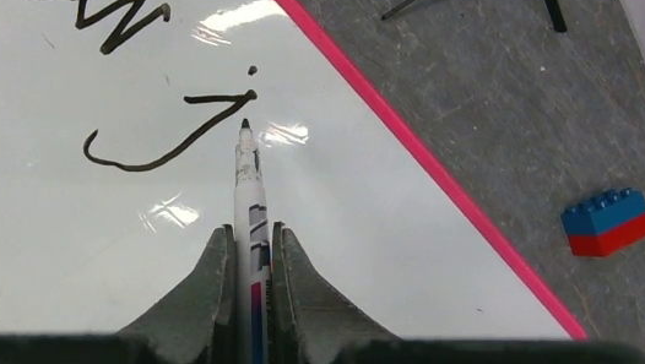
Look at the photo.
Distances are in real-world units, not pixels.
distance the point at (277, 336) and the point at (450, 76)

425 millimetres

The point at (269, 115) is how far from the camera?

212 millimetres

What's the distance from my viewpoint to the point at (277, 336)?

74 millimetres

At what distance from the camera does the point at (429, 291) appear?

232 millimetres

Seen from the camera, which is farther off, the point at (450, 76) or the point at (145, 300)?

the point at (450, 76)

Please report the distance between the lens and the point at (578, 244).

494 millimetres

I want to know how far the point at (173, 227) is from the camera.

236 millimetres

